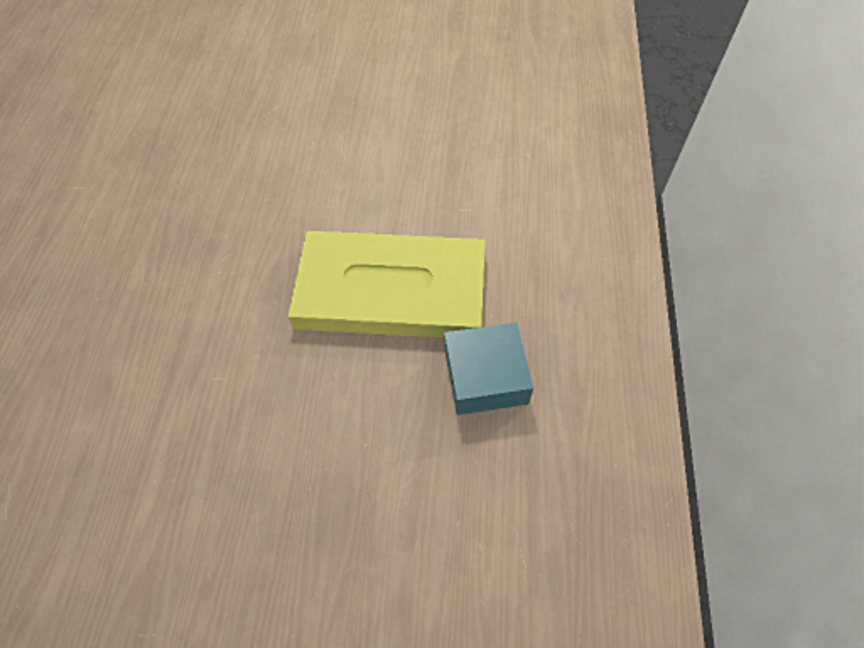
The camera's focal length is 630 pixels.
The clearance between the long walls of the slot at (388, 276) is 19 mm.
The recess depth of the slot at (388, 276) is 3 mm.
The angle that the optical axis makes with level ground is 61°.
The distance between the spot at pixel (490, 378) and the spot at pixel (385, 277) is 112 mm.
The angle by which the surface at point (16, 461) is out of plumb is 90°.
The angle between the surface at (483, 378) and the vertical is 90°.
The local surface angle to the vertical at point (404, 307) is 90°.
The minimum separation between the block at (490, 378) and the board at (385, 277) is 4 mm.
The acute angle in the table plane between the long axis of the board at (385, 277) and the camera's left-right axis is 4°.
